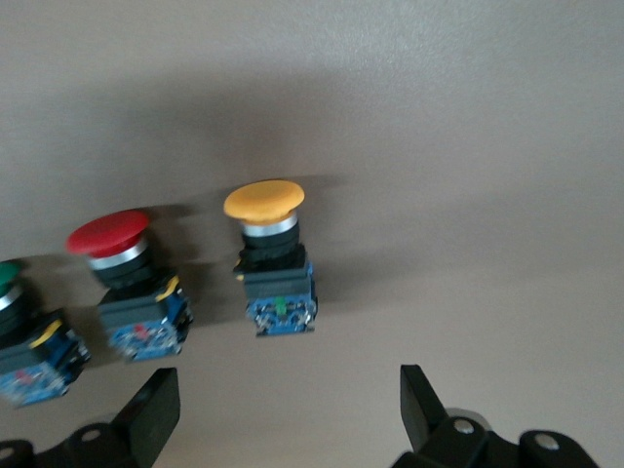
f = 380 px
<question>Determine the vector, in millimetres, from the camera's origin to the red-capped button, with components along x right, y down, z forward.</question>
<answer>(-101, -1, 186)</answer>
